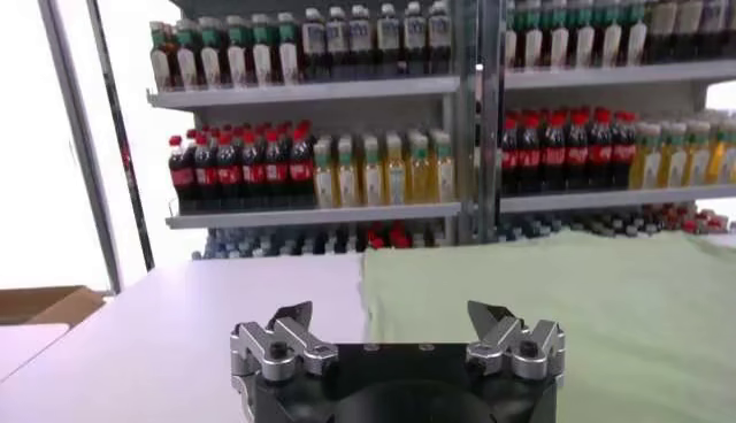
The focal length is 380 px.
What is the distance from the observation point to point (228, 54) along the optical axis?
104.0cm

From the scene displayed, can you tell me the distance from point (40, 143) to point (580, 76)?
2234 millimetres

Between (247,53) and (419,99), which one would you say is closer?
(247,53)

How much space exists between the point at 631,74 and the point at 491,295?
960 mm

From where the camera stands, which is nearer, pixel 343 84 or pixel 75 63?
pixel 343 84

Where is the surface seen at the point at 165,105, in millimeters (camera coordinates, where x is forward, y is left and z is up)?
(1072, 591, 314)

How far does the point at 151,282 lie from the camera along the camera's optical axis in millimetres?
559

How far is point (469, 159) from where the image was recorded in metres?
1.05

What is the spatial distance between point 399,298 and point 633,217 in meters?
1.23

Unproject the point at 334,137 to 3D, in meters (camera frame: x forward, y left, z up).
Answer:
(1.262, 0.125, 0.259)

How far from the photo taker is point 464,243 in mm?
1137

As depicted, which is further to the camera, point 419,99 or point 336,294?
point 419,99

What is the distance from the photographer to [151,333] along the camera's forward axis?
0.43 m

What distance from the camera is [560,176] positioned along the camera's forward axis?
1145 millimetres

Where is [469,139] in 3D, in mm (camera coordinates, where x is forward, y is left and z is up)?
(1035, -270, 207)

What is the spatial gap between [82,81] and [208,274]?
5.402ft

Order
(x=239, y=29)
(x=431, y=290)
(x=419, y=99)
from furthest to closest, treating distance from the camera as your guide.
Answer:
(x=419, y=99)
(x=239, y=29)
(x=431, y=290)

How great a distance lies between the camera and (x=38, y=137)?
173.0 centimetres

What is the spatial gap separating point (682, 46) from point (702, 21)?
77mm

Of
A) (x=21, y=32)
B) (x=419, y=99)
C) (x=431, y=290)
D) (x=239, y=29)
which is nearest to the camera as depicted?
(x=431, y=290)

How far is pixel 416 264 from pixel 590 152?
848mm

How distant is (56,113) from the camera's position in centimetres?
170.5

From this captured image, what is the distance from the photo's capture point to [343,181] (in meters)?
1.13
